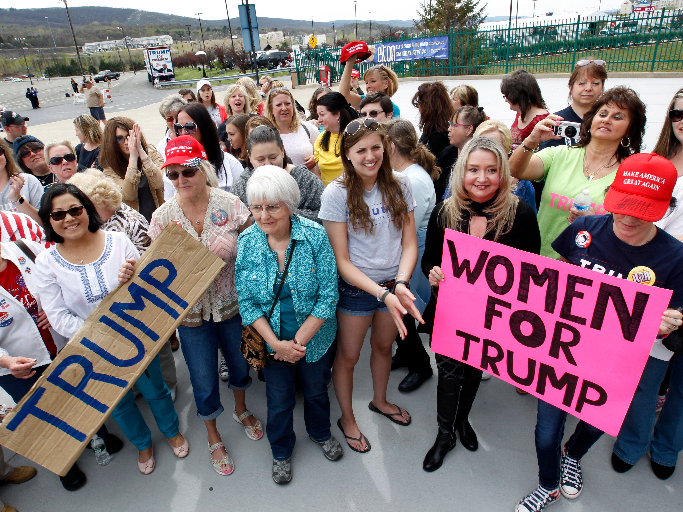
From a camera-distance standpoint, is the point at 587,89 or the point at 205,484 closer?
the point at 205,484

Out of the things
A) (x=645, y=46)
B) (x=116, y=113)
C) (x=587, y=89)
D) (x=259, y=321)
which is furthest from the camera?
(x=116, y=113)

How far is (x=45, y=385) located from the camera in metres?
2.15

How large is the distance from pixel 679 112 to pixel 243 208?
8.77ft

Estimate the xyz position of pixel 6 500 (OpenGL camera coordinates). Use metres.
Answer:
(-2.24, -1.63, -2.66)

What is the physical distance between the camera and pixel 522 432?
9.61ft

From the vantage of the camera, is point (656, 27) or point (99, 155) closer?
point (99, 155)

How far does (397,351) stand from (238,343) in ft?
4.93

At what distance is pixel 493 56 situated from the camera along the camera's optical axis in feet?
59.0

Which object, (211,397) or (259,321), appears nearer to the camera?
(259,321)

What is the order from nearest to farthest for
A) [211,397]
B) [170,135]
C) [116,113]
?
1. [211,397]
2. [170,135]
3. [116,113]

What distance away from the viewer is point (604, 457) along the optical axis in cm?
272

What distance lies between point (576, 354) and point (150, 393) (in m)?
2.59

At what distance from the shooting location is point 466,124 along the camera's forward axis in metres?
3.69

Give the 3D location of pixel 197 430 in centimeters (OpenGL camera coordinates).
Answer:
(-112, -136, -315)

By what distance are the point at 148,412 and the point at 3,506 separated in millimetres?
1062

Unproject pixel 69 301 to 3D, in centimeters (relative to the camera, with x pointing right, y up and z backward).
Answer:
(-163, -27, -240)

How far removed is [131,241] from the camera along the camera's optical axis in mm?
2724

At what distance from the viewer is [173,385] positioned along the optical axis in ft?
11.5

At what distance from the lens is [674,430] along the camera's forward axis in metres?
2.47

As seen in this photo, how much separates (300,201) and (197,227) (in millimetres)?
728

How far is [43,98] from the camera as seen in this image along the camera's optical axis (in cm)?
3605

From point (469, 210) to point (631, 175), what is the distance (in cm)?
74
